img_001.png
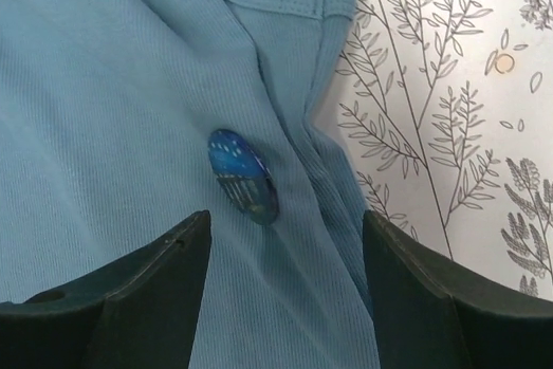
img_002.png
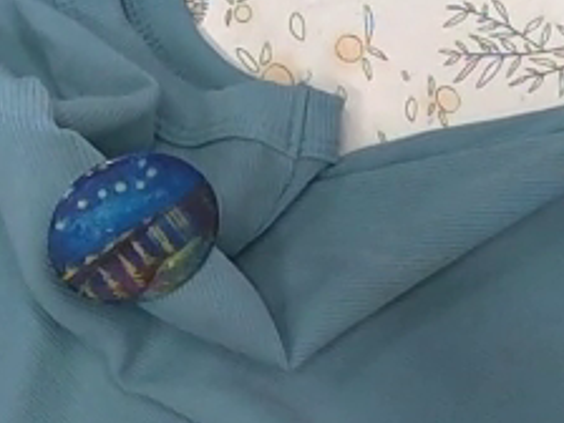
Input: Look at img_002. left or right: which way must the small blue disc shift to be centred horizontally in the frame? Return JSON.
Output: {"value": "right"}
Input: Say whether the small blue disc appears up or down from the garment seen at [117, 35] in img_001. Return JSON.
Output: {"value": "down"}
